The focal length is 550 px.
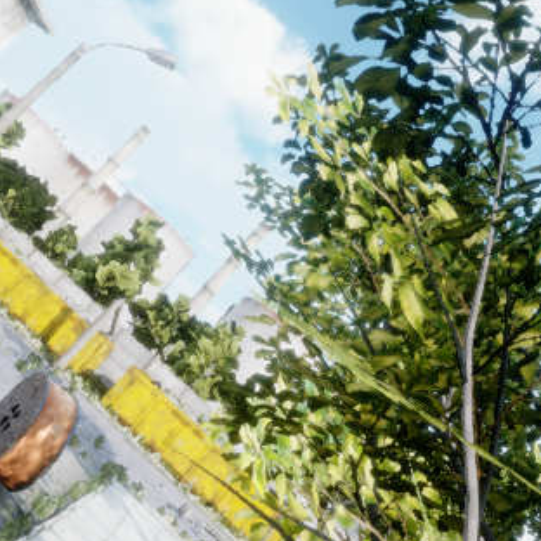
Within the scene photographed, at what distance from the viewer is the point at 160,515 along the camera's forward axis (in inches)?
724

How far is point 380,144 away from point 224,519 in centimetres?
2824

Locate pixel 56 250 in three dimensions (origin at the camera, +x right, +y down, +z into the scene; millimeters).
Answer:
(-19652, -1845, 48244)

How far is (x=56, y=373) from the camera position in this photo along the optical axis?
82.9ft

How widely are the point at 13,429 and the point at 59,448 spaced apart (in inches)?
37.3

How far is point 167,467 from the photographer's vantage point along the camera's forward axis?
27261mm

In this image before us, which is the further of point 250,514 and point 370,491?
point 250,514

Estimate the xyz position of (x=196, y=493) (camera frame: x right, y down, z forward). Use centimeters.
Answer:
(-391, 1111, 2851)

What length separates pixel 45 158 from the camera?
246 ft

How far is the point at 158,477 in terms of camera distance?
81.5ft

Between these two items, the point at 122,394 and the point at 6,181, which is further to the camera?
the point at 6,181

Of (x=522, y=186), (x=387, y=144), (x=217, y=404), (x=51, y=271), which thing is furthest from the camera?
(x=217, y=404)

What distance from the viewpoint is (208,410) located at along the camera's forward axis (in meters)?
36.5

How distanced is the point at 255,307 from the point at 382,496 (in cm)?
6614

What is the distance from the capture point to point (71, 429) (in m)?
10.4

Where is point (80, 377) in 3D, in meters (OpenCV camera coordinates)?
(-10.10, 5.57, 28.49)

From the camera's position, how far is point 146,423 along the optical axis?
95.0 ft

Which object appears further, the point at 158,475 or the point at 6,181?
the point at 6,181

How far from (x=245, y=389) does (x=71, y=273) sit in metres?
41.7

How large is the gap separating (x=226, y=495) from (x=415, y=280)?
93.2ft

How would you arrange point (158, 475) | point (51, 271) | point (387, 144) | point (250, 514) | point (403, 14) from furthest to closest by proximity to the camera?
point (51, 271) → point (158, 475) → point (250, 514) → point (387, 144) → point (403, 14)

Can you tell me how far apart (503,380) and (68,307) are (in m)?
29.3

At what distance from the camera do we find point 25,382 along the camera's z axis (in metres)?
11.3
